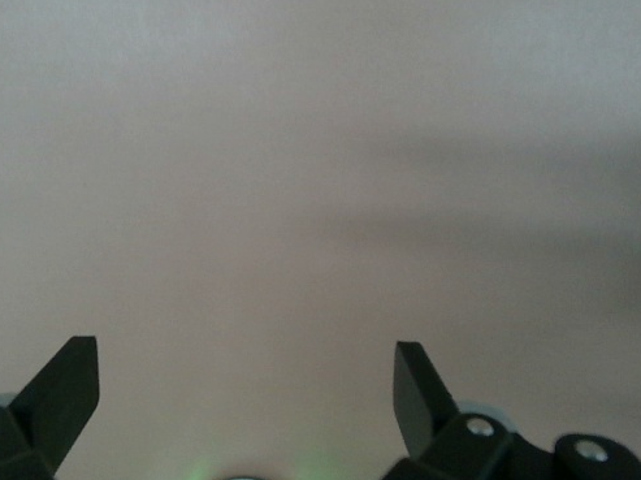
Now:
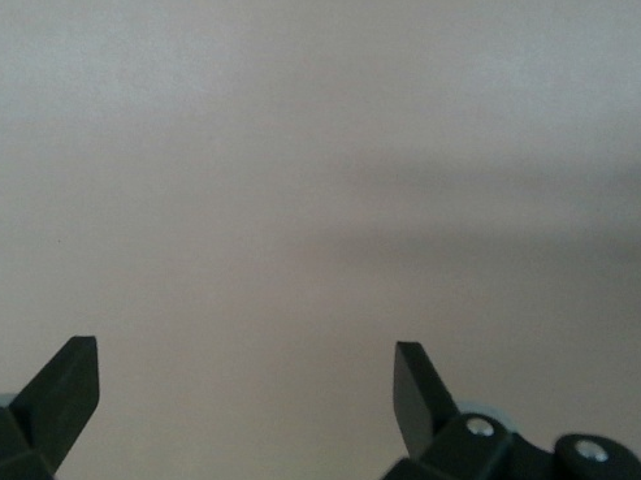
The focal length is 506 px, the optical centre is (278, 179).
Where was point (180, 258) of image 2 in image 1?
[202, 206]
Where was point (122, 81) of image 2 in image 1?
[149, 25]
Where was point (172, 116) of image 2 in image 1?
[198, 62]
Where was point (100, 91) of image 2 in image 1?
[127, 35]
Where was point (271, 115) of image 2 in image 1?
[298, 64]
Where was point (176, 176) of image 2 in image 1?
[200, 123]
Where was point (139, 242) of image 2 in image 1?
[162, 189]
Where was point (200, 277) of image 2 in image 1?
[222, 226]
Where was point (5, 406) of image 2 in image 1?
on the gripper
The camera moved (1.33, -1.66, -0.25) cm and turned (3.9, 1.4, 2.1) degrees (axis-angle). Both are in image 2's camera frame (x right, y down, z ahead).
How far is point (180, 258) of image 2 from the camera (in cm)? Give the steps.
In image 1: (202, 206)
Lens distortion: small
With the camera's turn undone = (202, 206) rotated by (-3.9, -1.4, -2.1) degrees = (190, 244)
Disparity in y = 244 - 258 = -14 px
Pixels from centre = 244 - 179 = 65 px
Depth = (focal length * move down - pixels from centre * move ahead) / disparity = (506 * (-1.66) - 65 * (-0.25)) / (-14) = (-839.96 - (-16.25)) / (-14) = -823.71 / (-14) = 58.8 cm
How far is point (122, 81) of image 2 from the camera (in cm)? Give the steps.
In image 1: (149, 25)
Lens distortion: small
With the camera's turn undone = (149, 25) rotated by (-3.9, -1.4, -2.1) degrees = (133, 66)
Disparity in y = 66 - 81 = -15 px
Pixels from centre = 66 - 179 = -113 px
Depth = (focal length * move down - pixels from centre * move ahead) / disparity = (506 * (-1.66) - (-113) * (-0.25)) / (-15) = (-839.96 - 28.25) / (-15) = -868.21 / (-15) = 57.9 cm
